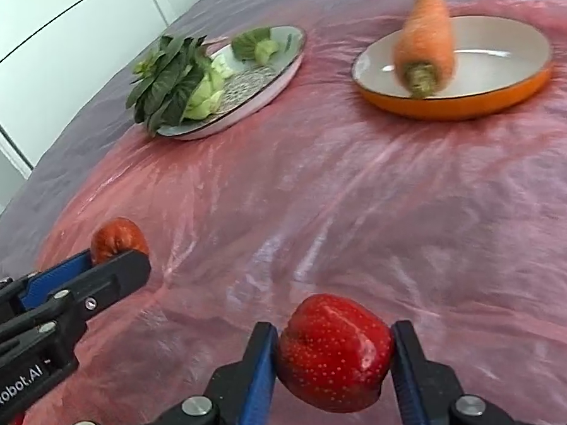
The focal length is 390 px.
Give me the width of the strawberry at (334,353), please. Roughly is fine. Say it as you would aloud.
Thirty-one millimetres.
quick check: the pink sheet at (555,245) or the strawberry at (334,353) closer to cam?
The strawberry.
